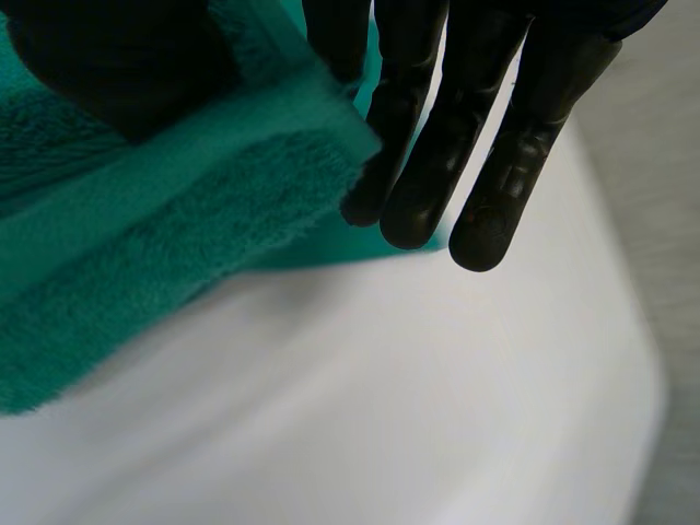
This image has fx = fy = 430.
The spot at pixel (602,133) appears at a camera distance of 57.4 centimetres.
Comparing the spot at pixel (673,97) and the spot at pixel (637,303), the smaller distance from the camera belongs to the spot at pixel (673,97).
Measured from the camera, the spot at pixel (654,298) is 59.0 centimetres away.
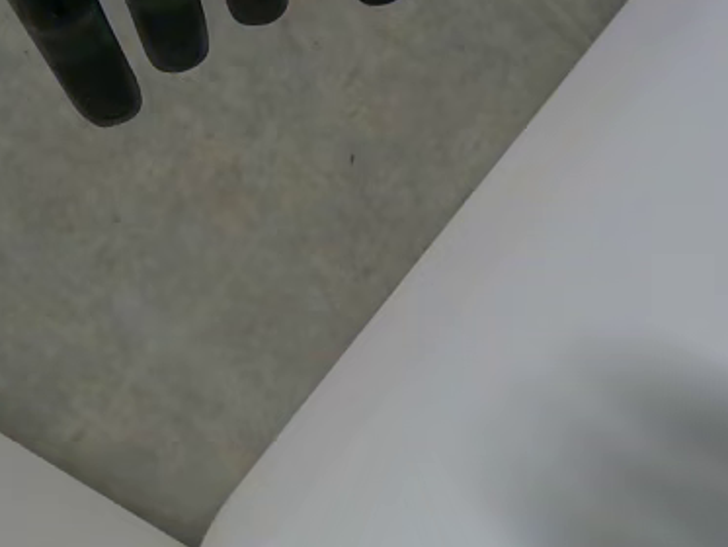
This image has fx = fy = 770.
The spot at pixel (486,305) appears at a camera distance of 48.0 centimetres.
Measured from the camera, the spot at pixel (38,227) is 62.7 centimetres away.
